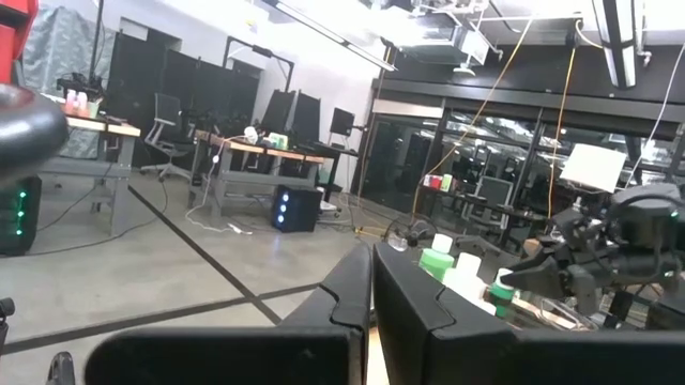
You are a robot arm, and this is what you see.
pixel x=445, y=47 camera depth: 13.8 feet
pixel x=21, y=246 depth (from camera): 6.8 feet
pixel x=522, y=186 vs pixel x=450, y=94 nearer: Pixel x=522, y=186
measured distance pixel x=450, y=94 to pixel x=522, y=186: 5.5 feet
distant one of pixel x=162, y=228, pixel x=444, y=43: Pixel x=444, y=43
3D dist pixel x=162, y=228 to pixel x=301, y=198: 4.5 feet
